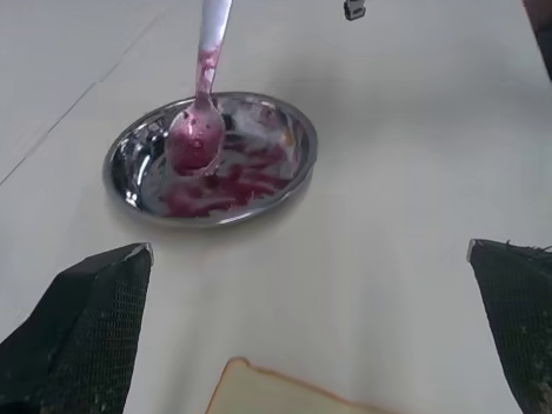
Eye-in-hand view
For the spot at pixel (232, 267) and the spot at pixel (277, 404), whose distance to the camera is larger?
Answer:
The spot at pixel (232, 267).
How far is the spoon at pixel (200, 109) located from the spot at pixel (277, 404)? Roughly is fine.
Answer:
15 centimetres.
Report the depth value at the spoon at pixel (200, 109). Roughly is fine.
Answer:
24 centimetres.
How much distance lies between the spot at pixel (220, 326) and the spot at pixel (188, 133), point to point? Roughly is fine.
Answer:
10 centimetres.
